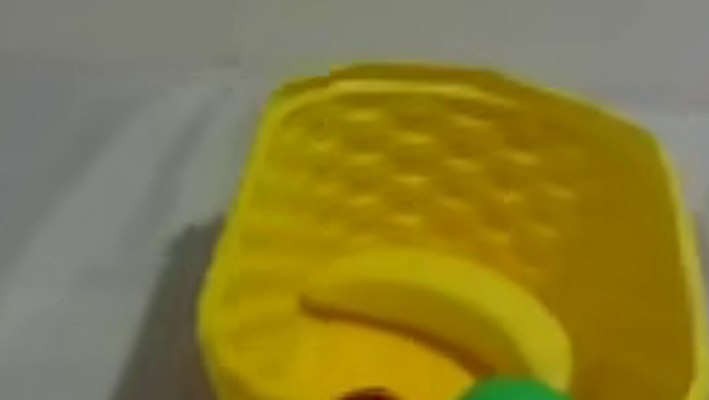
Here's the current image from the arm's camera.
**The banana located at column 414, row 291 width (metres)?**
0.044

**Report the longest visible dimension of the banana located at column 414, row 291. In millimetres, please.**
121

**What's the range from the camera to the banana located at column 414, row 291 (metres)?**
0.510

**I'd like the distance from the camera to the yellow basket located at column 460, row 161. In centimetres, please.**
51.8

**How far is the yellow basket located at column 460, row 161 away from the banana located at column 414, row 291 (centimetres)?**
6.8

